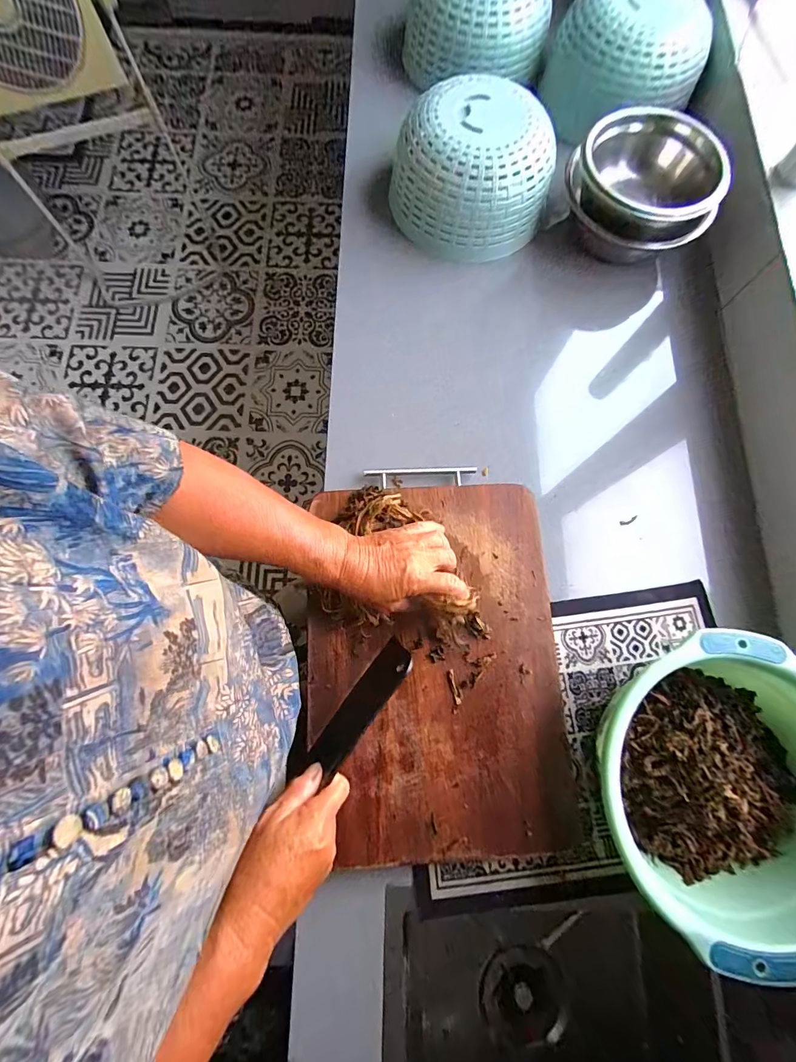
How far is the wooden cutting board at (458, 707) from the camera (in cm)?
45.5
